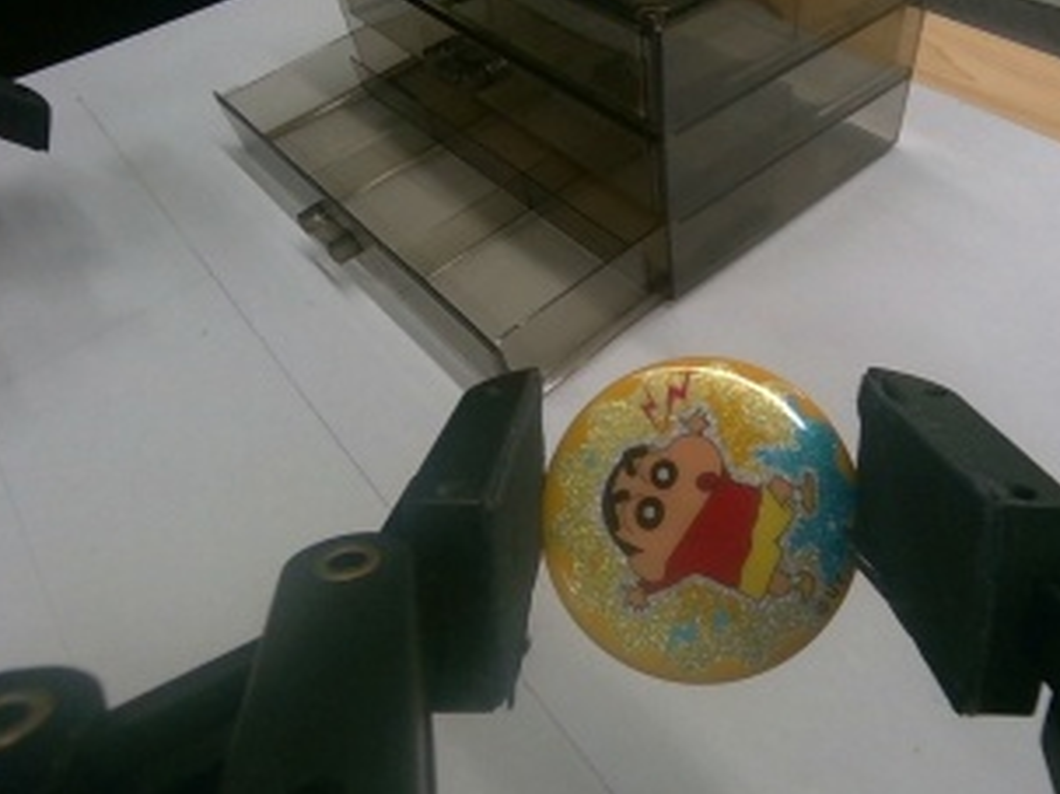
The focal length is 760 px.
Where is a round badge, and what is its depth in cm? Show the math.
Pixel: (701, 470)
Edge pixels: (697, 362), (697, 680)
Apparent span = 680 - 362 = 318 px
Physical span: about 3.7 cm
Distance from the camera = focal length * physical span / apparent span = 760 * 3.7 / 318 = 8.8 cm
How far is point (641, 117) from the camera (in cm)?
22.2
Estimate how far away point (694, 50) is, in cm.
20.9
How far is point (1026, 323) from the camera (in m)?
0.257
